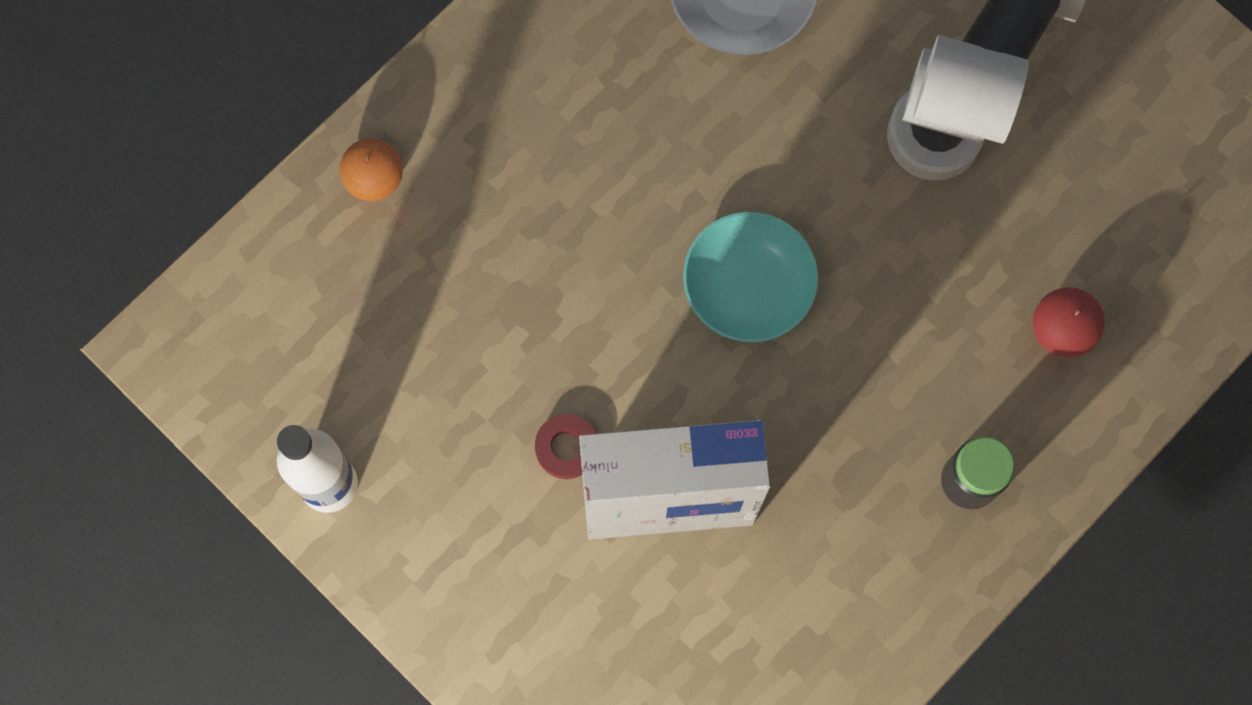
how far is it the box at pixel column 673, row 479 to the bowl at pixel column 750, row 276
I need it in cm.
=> Somewhere around 36 cm.
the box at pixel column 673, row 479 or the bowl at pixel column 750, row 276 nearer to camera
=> The box is closest.
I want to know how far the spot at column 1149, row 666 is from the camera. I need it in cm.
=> Estimated at 268 cm.
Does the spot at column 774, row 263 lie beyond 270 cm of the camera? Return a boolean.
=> false
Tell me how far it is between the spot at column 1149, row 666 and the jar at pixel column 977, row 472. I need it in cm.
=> That's roughly 86 cm.
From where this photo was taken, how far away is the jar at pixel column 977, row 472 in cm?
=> Roughly 196 cm.
